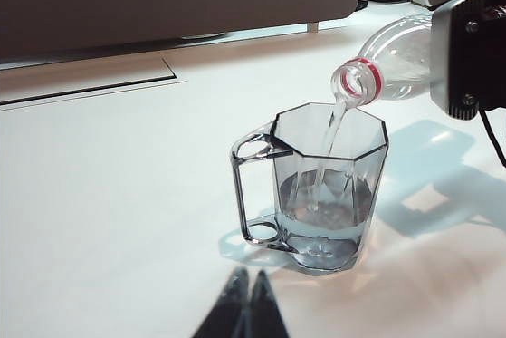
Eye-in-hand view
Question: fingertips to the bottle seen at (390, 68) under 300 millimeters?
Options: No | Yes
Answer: Yes

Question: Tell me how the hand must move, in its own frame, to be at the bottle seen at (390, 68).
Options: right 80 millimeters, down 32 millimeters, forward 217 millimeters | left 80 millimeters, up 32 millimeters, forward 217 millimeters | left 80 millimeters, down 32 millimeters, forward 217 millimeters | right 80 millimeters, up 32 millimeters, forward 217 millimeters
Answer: right 80 millimeters, down 32 millimeters, forward 217 millimeters

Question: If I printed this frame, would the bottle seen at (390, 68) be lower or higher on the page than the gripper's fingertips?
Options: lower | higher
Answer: higher

